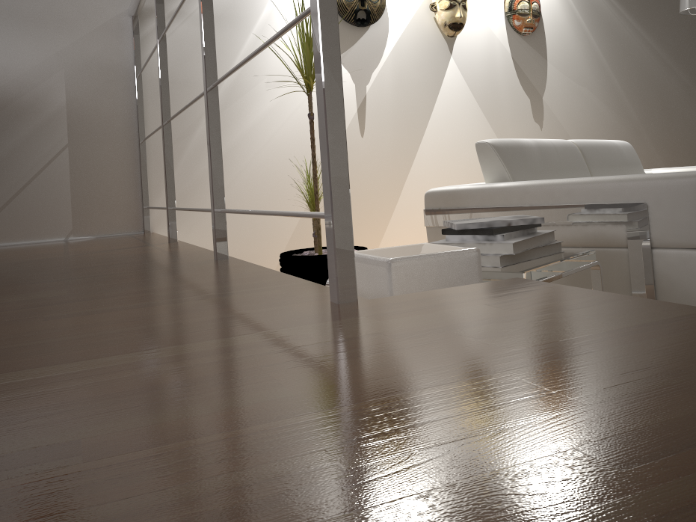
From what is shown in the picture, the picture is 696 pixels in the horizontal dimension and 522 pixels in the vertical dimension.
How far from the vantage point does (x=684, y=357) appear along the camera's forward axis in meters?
0.55

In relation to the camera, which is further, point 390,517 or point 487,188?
point 487,188

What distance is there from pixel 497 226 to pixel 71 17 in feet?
7.31

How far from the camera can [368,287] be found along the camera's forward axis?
47.8 inches

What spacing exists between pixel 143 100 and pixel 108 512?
9.31 feet

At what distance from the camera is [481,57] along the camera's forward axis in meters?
3.64

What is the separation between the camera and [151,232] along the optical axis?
3007mm

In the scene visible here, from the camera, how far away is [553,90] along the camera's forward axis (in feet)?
12.7

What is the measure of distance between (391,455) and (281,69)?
9.83ft

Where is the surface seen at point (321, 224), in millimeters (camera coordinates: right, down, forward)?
(-133, -186, 3338)

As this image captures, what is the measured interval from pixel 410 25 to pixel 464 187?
1624 mm

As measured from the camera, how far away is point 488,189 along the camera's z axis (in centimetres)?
213

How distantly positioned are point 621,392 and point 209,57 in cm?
131

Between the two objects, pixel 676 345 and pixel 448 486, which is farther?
pixel 676 345

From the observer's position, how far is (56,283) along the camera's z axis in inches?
52.7

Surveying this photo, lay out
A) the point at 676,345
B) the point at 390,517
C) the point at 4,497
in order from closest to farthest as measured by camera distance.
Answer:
the point at 390,517, the point at 4,497, the point at 676,345

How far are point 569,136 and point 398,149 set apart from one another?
1186mm

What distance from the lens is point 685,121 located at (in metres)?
4.33

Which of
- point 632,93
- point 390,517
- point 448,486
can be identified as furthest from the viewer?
point 632,93

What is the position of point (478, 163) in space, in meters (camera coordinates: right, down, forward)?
(0.74, -0.55, 3.69)

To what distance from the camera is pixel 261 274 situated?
1263 mm

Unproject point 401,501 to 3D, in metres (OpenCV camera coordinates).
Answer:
(0.03, 0.12, 0.35)
